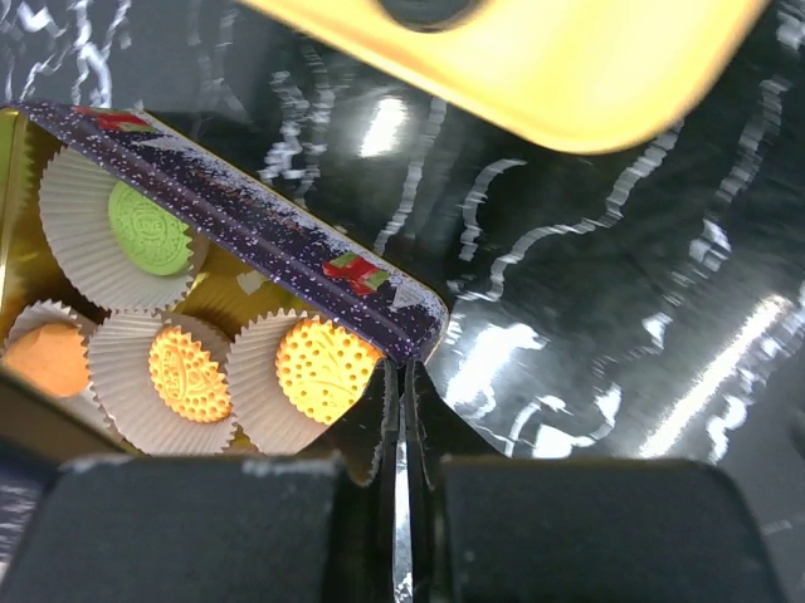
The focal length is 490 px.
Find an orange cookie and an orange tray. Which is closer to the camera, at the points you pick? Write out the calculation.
Orange cookie: pixel (189, 380), depth ≈ 21.7 cm
Orange tray: pixel (582, 76), depth ≈ 15.2 cm
Depths: 15.2 < 21.7
Closer to the camera: orange tray
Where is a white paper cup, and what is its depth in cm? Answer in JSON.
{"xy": [77, 187], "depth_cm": 20.1}
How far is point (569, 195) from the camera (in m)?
0.167
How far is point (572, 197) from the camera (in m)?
0.167
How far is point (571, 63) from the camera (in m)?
0.151
